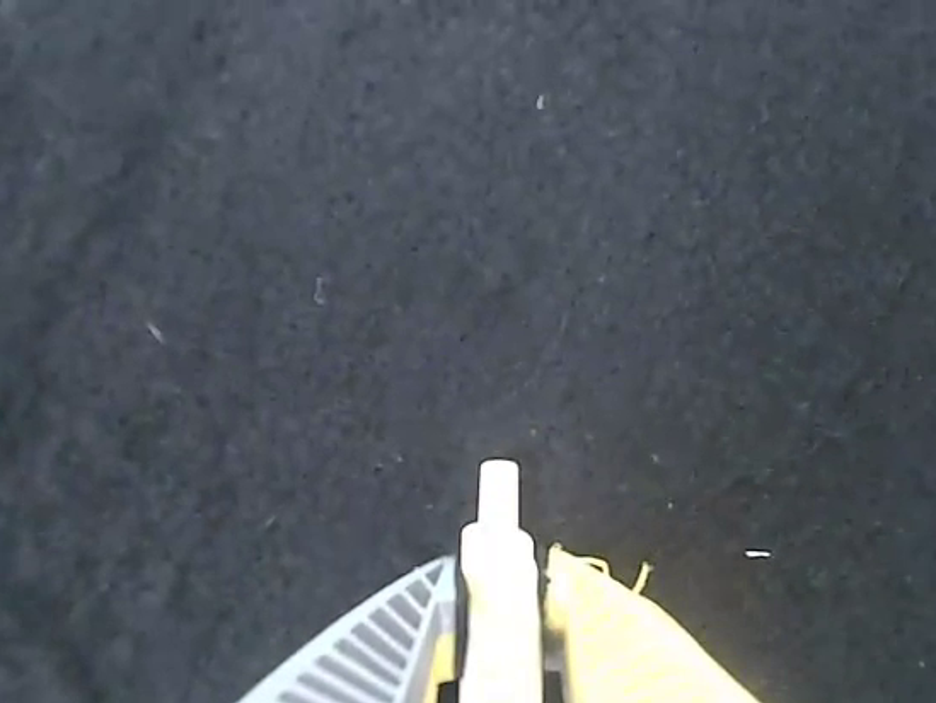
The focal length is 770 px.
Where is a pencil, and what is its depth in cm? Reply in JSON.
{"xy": [498, 565], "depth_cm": 11.8}
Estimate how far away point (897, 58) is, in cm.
12.9
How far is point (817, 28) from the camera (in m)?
0.127
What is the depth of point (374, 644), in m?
0.099
